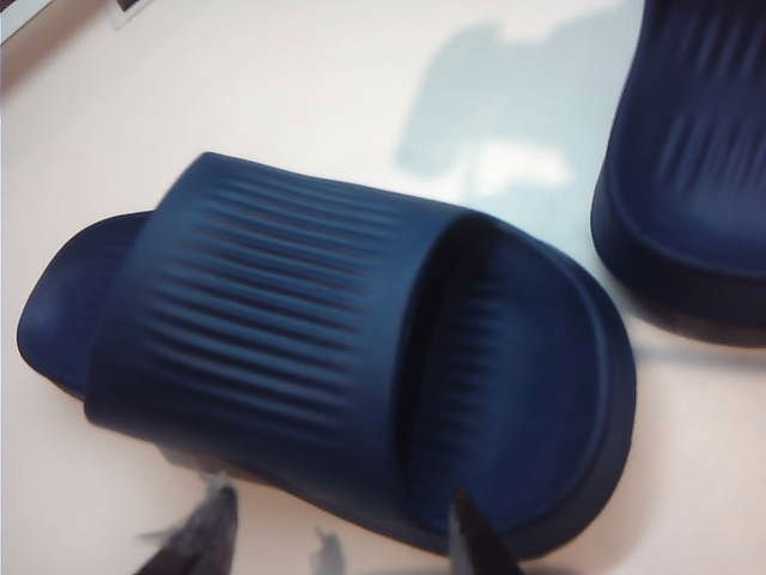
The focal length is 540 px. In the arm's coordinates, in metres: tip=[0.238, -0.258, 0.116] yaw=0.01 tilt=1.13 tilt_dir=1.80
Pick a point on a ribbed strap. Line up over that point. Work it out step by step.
Ribbed strap: at (251, 338)
Going straight down, the gripper lands at: (480, 565)
Error right in the picture ≈ -0.043 m
Error up in the picture ≈ 0.050 m
Picture right, in the arm's axes = (cos(yaw), sin(yaw)) = (cos(0.01), sin(0.01)) = (1.000, 0.010)
Picture up, in the arm's axes = (-sin(yaw), cos(yaw)) = (-0.010, 1.000)
Move = error right × picture right + error up × picture up = -0.043 × (1.000, 0.010) + 0.050 × (-0.010, 1.000) = (-0.043, 0.050) m
New position = tip + move = (0.238, -0.258) + (-0.043, 0.050) = (0.195, -0.208) m
Distance to move = √((-0.043)² + 0.050²) = 0.066 m
Lined up before the move (within 0.02 m)? 0.066 ≥ 0.02, so no
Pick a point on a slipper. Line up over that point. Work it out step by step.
Slipper: at (381, 350)
Going straight down, the gripper lands at: (480, 565)
Error right in the picture ≈ -0.007 m
Error up in the picture ≈ 0.044 m
Picture right, in the arm's axes = (cos(yaw), sin(yaw)) = (cos(0.01), sin(0.01)) = (1.000, 0.010)
Picture up, in the arm's axes = (-sin(yaw), cos(yaw)) = (-0.010, 1.000)
Move = error right × picture right + error up × picture up = -0.007 × (1.000, 0.010) + 0.044 × (-0.010, 1.000) = (-0.007, 0.044) m
New position = tip + move = (0.238, -0.258) + (-0.007, 0.044) = (0.231, -0.214) m
Distance to move = √((-0.007)² + 0.044²) = 0.045 m
Lined up before the move (within 0.02 m)? 0.045 ≥ 0.02, so no
